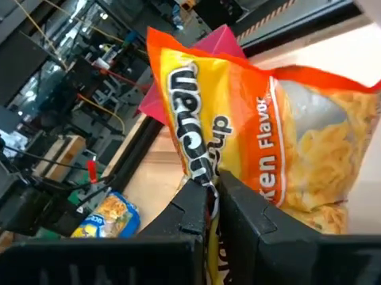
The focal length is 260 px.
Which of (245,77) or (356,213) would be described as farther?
(356,213)

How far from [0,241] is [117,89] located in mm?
3423

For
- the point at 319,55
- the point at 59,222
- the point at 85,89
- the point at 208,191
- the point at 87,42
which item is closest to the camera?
the point at 208,191

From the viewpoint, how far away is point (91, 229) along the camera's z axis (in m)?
0.409

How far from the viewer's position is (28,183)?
1.346 feet

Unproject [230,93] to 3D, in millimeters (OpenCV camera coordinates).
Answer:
(16, -20, 104)

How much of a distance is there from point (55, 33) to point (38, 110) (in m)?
1.256

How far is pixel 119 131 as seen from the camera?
394.5 cm

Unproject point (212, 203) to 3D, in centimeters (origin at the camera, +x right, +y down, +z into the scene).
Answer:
(0.8, 2.1, 9.1)

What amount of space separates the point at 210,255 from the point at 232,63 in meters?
0.073

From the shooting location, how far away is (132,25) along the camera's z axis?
183.87 inches

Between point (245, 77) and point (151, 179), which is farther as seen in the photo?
point (151, 179)

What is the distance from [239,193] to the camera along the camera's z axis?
83 mm

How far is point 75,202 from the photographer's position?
18.26 inches

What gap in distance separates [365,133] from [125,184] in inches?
17.38

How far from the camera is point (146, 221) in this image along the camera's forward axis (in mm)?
377

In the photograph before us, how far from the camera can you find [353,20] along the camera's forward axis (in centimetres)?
29.8

